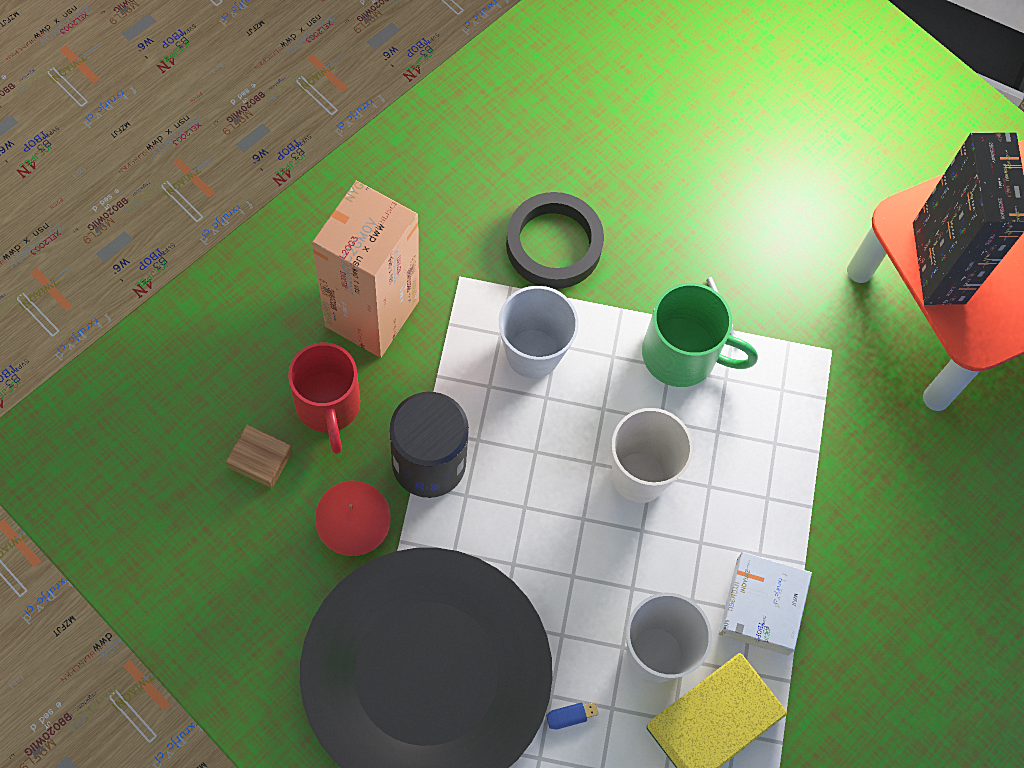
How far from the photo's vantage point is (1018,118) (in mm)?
1719

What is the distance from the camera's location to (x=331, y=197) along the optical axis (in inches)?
64.54

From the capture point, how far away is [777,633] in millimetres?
1464

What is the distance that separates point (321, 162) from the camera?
1.654 metres

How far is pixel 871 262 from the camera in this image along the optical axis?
1589mm

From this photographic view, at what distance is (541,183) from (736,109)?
239mm

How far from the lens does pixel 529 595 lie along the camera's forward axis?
149.3cm

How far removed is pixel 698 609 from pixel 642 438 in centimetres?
19.5

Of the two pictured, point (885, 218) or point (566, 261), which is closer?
point (885, 218)

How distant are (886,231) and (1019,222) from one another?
0.201 meters

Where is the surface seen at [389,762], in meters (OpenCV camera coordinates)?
(-0.113, 0.350, 1.419)

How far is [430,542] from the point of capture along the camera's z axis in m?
1.507

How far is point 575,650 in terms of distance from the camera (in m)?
1.476

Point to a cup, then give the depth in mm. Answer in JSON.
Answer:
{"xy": [667, 637], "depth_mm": 1481}

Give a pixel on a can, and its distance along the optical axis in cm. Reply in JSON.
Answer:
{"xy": [429, 444], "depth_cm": 142.8}

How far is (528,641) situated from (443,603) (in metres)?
0.091

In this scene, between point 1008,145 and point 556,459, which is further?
point 556,459

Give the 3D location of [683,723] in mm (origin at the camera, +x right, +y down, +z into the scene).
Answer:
(159, 314, 1420)
